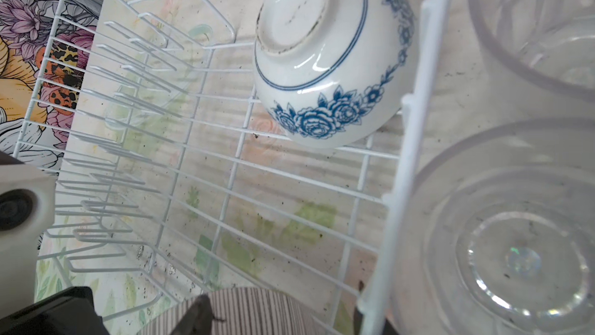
(1) Fingertips: closer than 8 centimetres to the blue-and-white floral bowl at column 335, row 49? (Y/N)
Solution: N.
